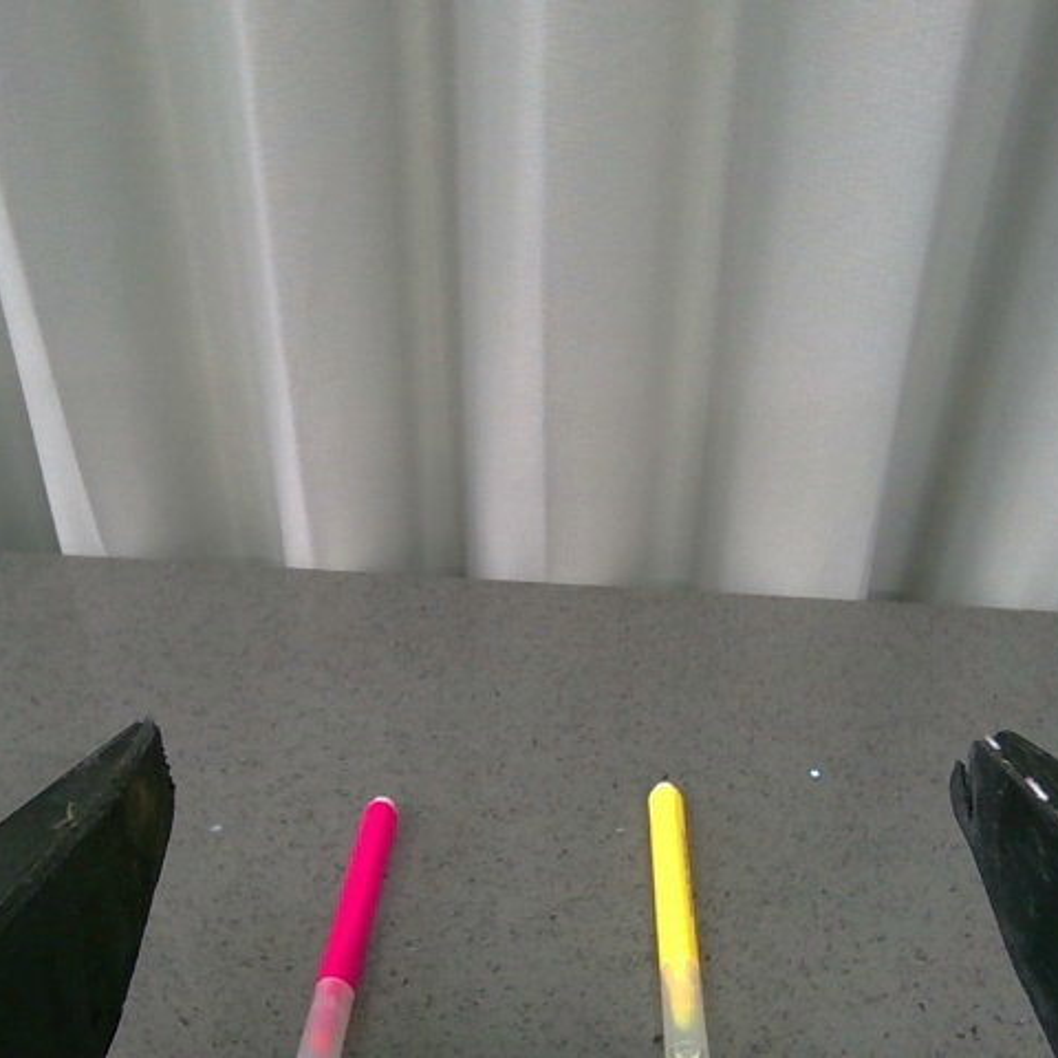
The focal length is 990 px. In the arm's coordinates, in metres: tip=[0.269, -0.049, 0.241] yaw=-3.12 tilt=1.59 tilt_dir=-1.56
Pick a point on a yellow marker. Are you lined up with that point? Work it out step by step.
Yellow marker: pixel (682, 997)
Spot straight below the gripper: below the image
Error right in the image ≈ 0.064 m
Error up in the image ≈ 0.187 m
Image right, in the arm's axes = (cos(yaw), sin(yaw)) = (cos(-3.12), sin(-3.12)) = (-1.000, -0.022)
Image up, in the arm's axes = (-sin(yaw), cos(yaw)) = (0.022, -1.000)
Move = error right × image right + error up × image up = 0.064 × (-1.000, -0.022) + 0.187 × (0.022, -1.000) = (-0.060, -0.188) m
New position = tip + move = (0.269, -0.049) + (-0.060, -0.188) = (0.209, -0.237) m
Length of the move = √((-0.060)² + (-0.188)²) = 0.197 m
Lined up (within 0.02 m)? 0.197 ≥ 0.02, so no
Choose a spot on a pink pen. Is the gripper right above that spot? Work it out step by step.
Pink pen: pixel (344, 953)
Spot straight below the gripper: below the image
Error right in the image ≈ -0.076 m
Error up in the image ≈ 0.205 m
Image right, in the arm's axes = (cos(yaw), sin(yaw)) = (cos(-3.12), sin(-3.12)) = (-1.000, -0.022)
Image up, in the arm's axes = (-sin(yaw), cos(yaw)) = (0.022, -1.000)
Move = error right × image right + error up × image up = -0.076 × (-1.000, -0.022) + 0.205 × (0.022, -1.000) = (0.081, -0.203) m
New position = tip + move = (0.269, -0.049) + (0.081, -0.203) = (0.350, -0.252) m
Length of the move = √(0.081² + (-0.203)²) = 0.219 m
Lined up (within 0.02 m)? 0.219 ≥ 0.02, so no
